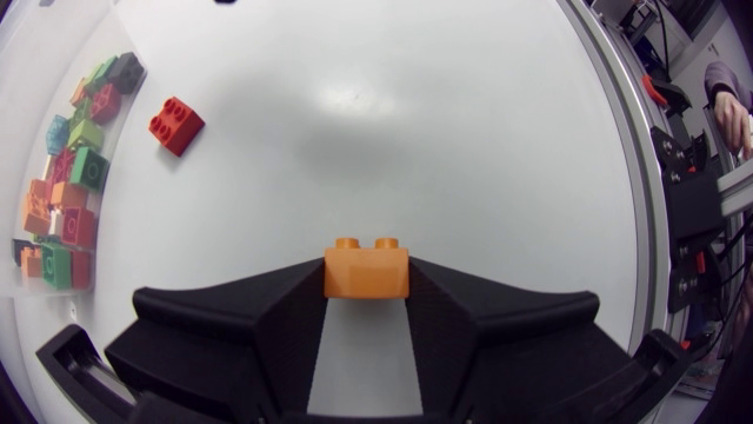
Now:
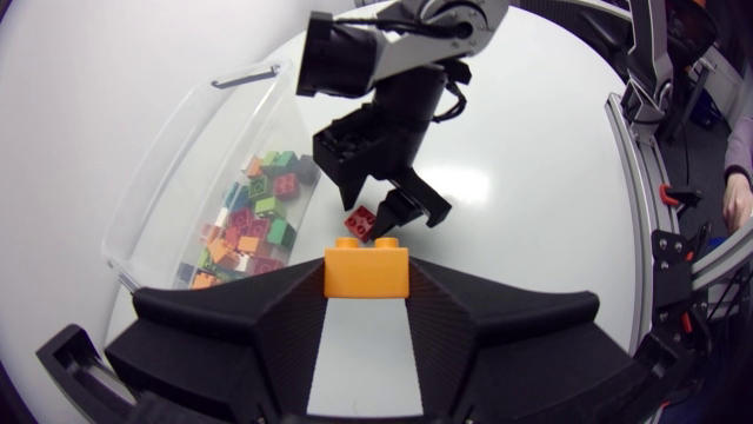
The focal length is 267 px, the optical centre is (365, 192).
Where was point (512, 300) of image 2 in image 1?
on the gripper
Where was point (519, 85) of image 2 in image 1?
out of view
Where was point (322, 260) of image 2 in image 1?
on the gripper
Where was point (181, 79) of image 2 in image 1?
out of view
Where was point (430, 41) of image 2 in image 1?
out of view
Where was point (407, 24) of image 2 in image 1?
out of view
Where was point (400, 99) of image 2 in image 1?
out of view
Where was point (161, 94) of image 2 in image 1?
out of view
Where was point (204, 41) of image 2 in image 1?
out of view
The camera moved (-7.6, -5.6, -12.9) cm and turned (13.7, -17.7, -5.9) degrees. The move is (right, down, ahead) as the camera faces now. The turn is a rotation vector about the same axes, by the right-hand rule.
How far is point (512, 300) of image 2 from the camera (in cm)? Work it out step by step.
In image 1: it moves with the camera, so can't triangulate
Depth ~ 4.8 cm
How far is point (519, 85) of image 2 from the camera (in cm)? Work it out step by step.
In image 1: out of view, so can't triangulate
Depth ~ 40.4 cm
